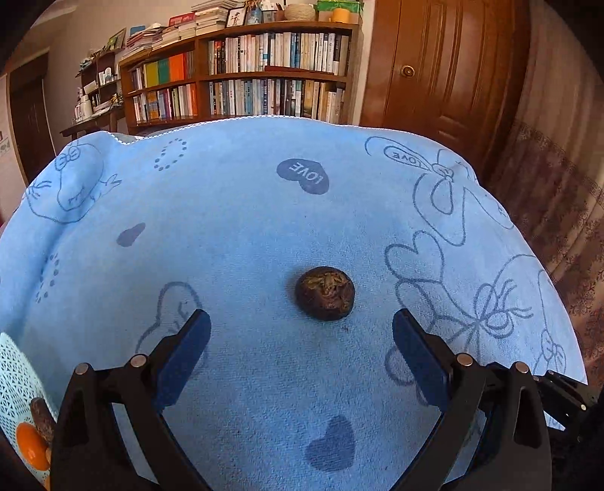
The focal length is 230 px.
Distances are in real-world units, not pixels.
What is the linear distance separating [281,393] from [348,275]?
0.106m

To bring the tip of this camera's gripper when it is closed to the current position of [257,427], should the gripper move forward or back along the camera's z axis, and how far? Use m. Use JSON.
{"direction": "back", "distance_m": 0.025}

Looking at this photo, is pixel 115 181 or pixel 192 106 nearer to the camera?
pixel 115 181

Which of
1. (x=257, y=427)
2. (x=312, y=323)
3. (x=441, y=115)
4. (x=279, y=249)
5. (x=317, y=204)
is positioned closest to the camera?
(x=257, y=427)

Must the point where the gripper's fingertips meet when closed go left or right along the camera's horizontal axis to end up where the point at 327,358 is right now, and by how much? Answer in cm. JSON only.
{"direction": "right", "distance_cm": 1.8}

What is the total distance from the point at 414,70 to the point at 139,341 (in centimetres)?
136.2

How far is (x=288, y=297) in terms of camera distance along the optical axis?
0.555 ft

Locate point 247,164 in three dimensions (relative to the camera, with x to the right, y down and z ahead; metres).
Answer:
(-0.068, -0.110, 0.289)

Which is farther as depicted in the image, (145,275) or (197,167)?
(197,167)

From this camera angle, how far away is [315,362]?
0.138m

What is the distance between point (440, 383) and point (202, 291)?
0.162 meters

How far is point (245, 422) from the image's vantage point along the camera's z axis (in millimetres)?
107

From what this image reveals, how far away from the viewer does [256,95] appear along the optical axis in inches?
39.86

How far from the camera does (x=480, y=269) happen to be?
0.656 ft

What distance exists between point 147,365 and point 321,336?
11.4 centimetres

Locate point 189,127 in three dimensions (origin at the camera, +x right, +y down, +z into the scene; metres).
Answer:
(-0.192, -0.209, 0.332)

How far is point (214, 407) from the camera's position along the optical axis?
0.363 ft

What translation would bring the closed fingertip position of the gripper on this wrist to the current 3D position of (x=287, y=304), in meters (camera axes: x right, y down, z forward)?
(-0.009, 0.007, 0.035)

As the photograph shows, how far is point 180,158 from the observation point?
292mm

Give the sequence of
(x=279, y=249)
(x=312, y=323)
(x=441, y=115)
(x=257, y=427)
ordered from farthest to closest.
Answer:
1. (x=441, y=115)
2. (x=279, y=249)
3. (x=312, y=323)
4. (x=257, y=427)

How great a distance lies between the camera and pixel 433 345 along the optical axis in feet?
0.250

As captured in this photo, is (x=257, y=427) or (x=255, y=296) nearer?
(x=257, y=427)

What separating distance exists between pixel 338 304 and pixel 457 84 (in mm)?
1317

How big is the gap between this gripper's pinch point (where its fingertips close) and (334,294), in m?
0.033

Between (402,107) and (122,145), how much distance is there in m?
1.219

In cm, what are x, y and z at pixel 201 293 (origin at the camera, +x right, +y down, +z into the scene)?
(-7.4, 3.5, 16.2)

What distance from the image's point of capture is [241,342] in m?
0.143
